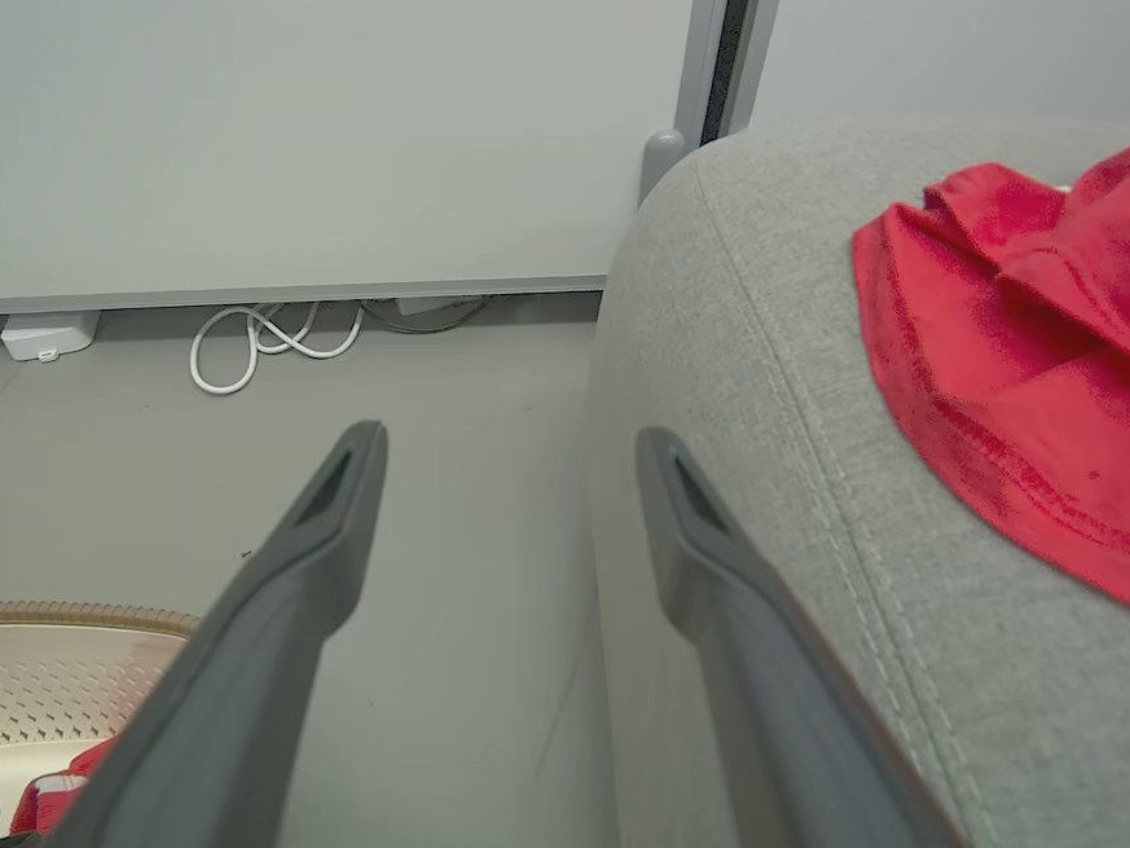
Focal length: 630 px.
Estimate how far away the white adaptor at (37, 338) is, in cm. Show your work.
Real span ≈ 9.9 cm
Edge pixels: (2, 340), (93, 335)
Span in pixels = √((93 - 2)² + (340 - 335)²) = 91 px
Distance = focal length · real span / span in pixels = 630 · 9.9 / 91 = 68.5 cm
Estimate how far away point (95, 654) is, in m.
0.36
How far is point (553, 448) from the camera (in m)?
0.63
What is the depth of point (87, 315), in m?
0.76
